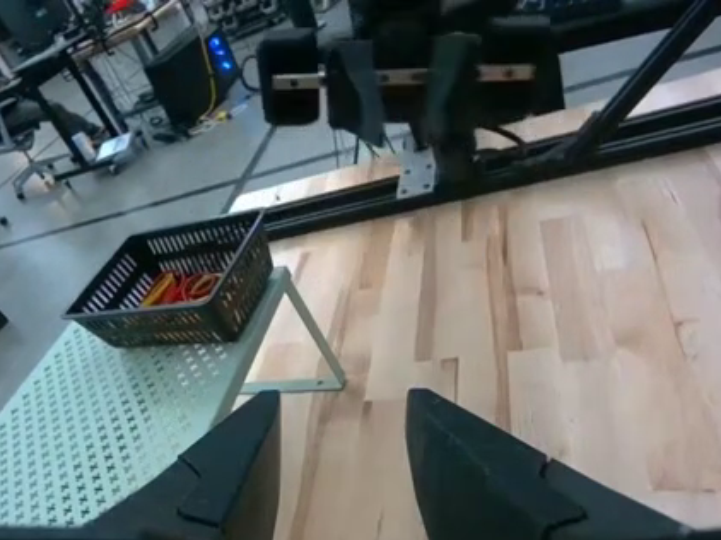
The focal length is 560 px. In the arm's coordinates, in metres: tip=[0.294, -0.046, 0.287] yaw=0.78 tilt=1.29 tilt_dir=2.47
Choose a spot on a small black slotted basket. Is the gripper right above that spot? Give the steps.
Small black slotted basket: pixel (219, 245)
Going straight down, the gripper lands: below the image
Offset right in the image ≈ -0.132 m
Offset up in the image ≈ 0.337 m
Image right, in the arm's axes = (cos(yaw), sin(yaw)) = (cos(0.78), sin(0.78)) = (0.711, 0.703)
Image up, in the arm's axes = (-sin(yaw), cos(yaw)) = (-0.703, 0.711)
Move = offset right × image right + offset up × image up = -0.132 × (0.711, 0.703) + 0.337 × (-0.703, 0.711) = (-0.331, 0.147) m
Goal = tip + move = (0.294, -0.046) + (-0.331, 0.147) = (-0.037, 0.101) m
Distance to move = √((-0.331)² + 0.147²) = 0.362 m
Lined up (within 0.02 m)? 0.362 ≥ 0.02, so no
